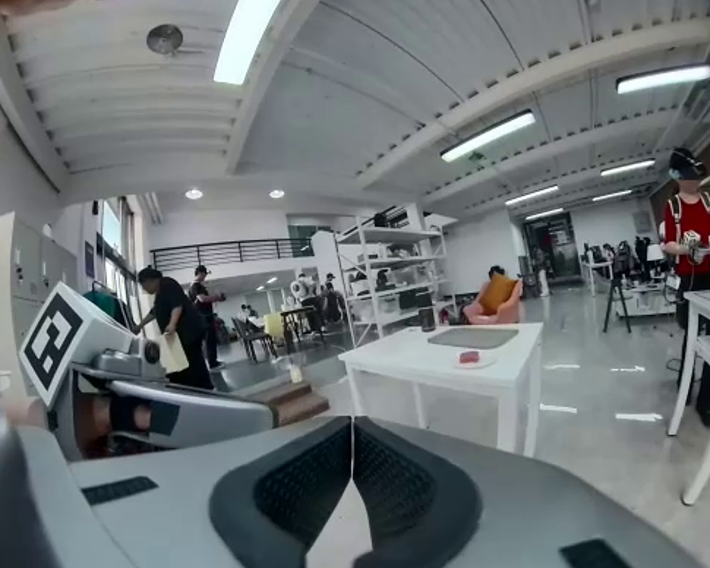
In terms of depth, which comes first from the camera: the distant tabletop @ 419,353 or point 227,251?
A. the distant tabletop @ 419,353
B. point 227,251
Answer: A
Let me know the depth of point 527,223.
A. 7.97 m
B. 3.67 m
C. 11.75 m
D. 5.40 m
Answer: D
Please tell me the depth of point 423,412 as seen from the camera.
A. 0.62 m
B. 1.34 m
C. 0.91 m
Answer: B
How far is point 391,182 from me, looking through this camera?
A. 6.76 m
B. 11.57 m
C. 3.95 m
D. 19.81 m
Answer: C
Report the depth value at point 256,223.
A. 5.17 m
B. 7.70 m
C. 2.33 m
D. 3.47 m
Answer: B
